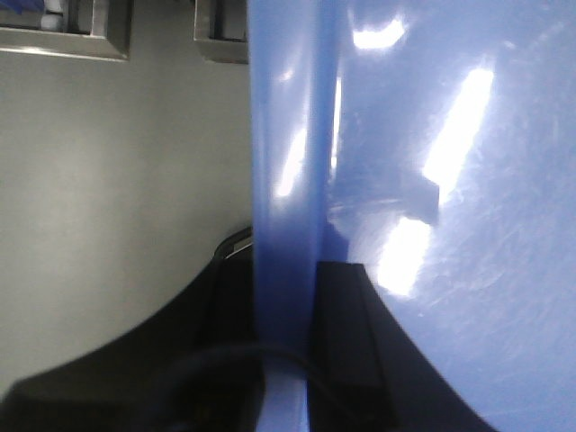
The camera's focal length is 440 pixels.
[request] How much distance separates the camera from the blue tray at (288, 135) in centimetres? A rough figure will do.
[reply] About 10 cm from the camera.
[request] How much distance separates the camera from point (261, 414) in centimetres? A rough figure will do.
[reply] About 9 cm from the camera.
[request] How much distance separates the camera from point (170, 119) in centimetres? A rough figure will do.
[reply] About 96 cm from the camera.
[request] How much distance separates the camera from point (283, 204) in centimetres? A rough figure will do.
[reply] About 10 cm from the camera.
[request] How much distance separates the camera from point (429, 156) in centimetres? A rough figure will do.
[reply] About 13 cm from the camera.
[request] How much distance separates the camera from point (353, 356) in centimetres? A rough figure will do.
[reply] About 7 cm from the camera.
